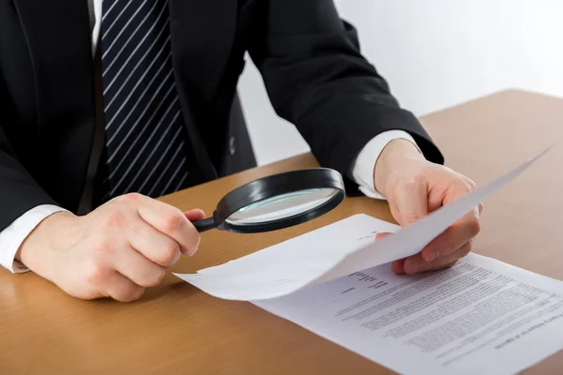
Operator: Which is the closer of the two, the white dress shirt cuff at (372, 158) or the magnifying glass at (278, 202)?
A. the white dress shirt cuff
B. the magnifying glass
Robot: B.
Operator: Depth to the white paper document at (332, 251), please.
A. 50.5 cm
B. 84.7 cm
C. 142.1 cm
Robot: B.
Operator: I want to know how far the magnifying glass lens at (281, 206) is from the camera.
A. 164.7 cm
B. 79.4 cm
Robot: B.
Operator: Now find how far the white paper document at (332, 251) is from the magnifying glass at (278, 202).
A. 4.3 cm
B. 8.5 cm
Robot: B.
